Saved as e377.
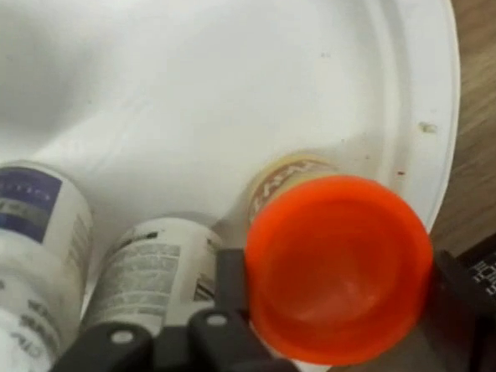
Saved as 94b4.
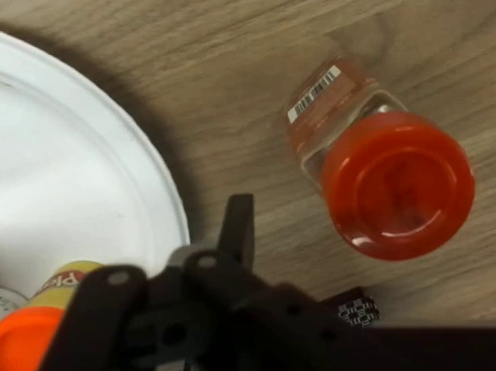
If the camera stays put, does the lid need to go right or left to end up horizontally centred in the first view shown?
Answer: Left.
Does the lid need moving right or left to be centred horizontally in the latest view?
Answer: Left.
